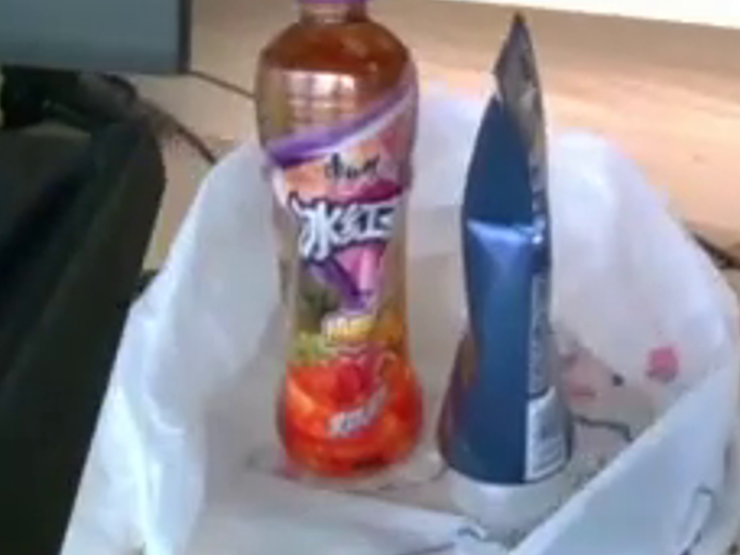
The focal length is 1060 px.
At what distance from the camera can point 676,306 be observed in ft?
1.702

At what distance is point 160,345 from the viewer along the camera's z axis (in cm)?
46.7

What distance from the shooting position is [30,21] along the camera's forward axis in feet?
2.300

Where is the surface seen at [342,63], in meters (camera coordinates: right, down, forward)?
(-0.009, -0.079, 0.393)

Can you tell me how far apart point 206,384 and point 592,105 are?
0.347m

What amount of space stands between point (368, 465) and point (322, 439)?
24mm

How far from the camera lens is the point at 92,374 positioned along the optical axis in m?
0.107

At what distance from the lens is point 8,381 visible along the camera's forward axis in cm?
8.9

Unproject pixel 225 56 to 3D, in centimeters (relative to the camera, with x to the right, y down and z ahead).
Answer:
(-10.7, -16.9, 81.9)

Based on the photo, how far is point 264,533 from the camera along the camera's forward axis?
0.469 meters

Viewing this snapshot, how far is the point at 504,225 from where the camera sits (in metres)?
0.369

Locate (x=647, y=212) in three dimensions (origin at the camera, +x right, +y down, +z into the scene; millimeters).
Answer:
(144, -33, 535)

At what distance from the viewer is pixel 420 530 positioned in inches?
18.00

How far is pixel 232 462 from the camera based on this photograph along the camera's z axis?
494 millimetres
